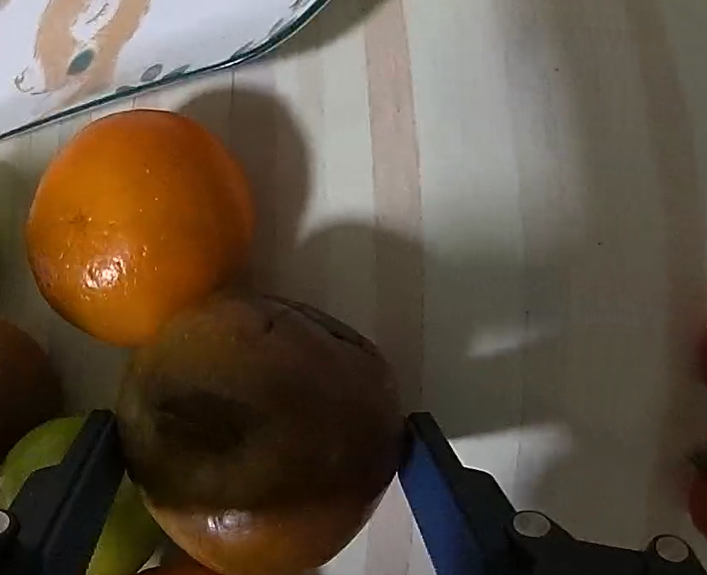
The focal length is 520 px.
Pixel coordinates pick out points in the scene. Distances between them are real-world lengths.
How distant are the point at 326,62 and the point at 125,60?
7.0cm

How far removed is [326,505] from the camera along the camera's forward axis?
0.300ft

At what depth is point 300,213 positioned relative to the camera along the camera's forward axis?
148 mm

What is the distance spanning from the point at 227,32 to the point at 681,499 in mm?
191

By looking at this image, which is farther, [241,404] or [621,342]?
[621,342]

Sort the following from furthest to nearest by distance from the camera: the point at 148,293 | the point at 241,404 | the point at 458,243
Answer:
the point at 458,243, the point at 148,293, the point at 241,404

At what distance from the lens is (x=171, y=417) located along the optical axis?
8.9 cm

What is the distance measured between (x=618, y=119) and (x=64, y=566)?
6.39 inches

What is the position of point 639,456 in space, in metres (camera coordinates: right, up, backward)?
(0.081, -0.045, -0.123)

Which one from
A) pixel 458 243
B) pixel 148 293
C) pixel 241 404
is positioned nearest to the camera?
pixel 241 404

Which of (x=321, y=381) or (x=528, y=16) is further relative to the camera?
(x=528, y=16)

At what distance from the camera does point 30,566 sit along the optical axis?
5.9 cm

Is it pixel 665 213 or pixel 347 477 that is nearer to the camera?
pixel 347 477

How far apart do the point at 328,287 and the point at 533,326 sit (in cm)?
5.7

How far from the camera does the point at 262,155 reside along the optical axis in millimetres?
151

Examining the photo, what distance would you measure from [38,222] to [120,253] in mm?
29

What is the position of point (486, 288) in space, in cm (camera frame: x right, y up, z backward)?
(3.5, 0.0, -13.5)

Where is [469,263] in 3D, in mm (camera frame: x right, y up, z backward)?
(31, 6, -136)

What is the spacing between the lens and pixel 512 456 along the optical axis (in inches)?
5.19

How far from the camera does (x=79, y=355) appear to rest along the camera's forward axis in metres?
0.168

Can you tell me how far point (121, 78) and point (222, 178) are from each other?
2.44 inches

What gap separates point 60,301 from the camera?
115mm

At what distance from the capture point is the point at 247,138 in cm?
15.2
